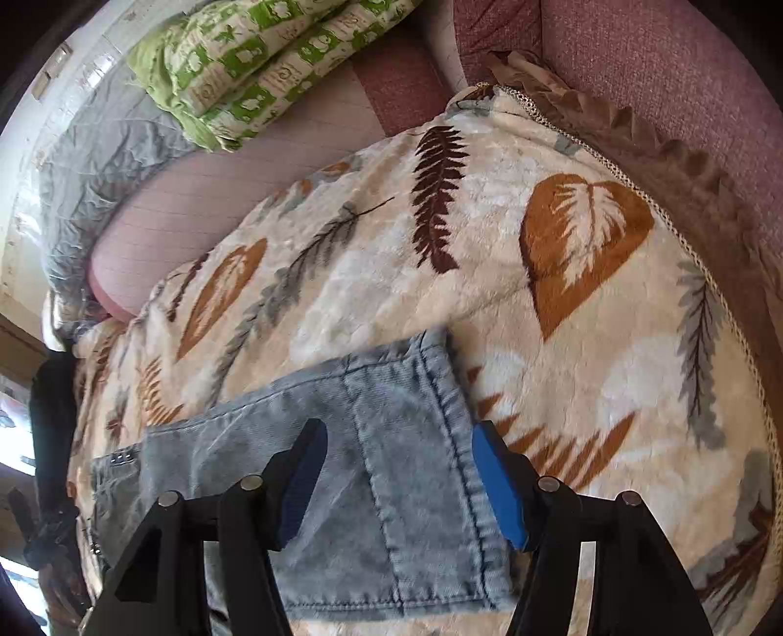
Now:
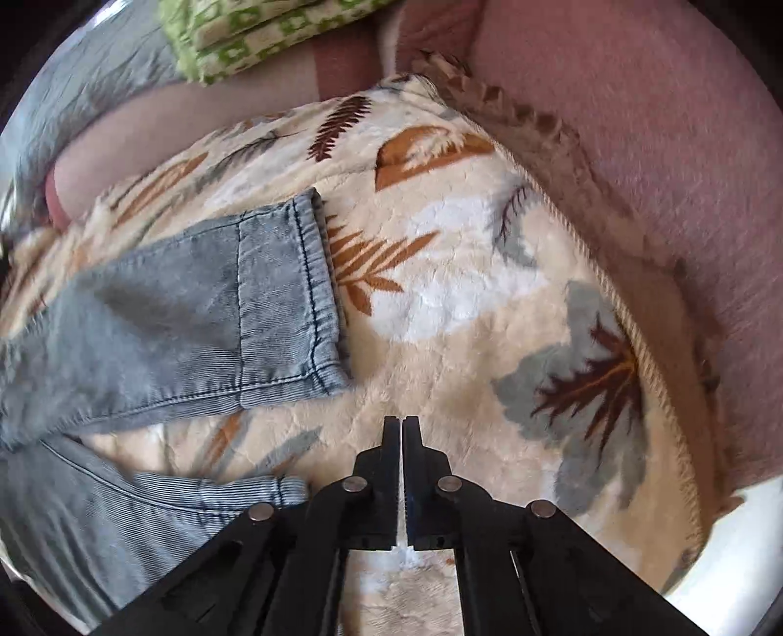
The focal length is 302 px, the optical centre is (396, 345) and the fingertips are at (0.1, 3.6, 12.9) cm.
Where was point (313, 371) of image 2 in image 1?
[485, 596]
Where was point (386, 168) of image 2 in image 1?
[543, 284]
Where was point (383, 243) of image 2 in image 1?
[573, 445]
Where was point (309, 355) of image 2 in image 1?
[477, 578]
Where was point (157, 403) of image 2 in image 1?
[308, 606]
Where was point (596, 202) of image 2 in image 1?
[770, 301]
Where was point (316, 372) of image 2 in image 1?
[488, 598]
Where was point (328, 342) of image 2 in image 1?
[502, 572]
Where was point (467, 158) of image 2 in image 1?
[638, 248]
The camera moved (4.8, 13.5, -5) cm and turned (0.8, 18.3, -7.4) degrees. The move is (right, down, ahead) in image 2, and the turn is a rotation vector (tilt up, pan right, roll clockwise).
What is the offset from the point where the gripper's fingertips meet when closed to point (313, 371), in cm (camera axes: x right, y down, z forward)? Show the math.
In image 1: (485, 596)
Lens distortion: too large to triangulate
Estimated depth: about 15.4 cm
Right of the camera: about -4.4 cm
Down from the camera: about 1.4 cm
Offset = (right, down, depth) - fingertips = (-4.4, 1.4, 15.4) - (0.1, 3.6, 12.9) = (-4.5, -2.2, 2.5) cm
If I closed now, would that point be between the fingertips? no
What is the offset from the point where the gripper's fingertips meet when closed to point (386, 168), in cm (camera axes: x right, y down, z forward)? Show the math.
In image 1: (543, 284)
Lens distortion: too large to triangulate
Estimated depth: about 24.2 cm
Right of the camera: about -1.0 cm
Down from the camera: about -16.2 cm
Offset = (right, down, depth) - fingertips = (-1.0, -16.2, 24.2) - (0.1, 3.6, 12.9) = (-1.1, -19.8, 11.3) cm
If I closed now, would that point be between the fingertips? no
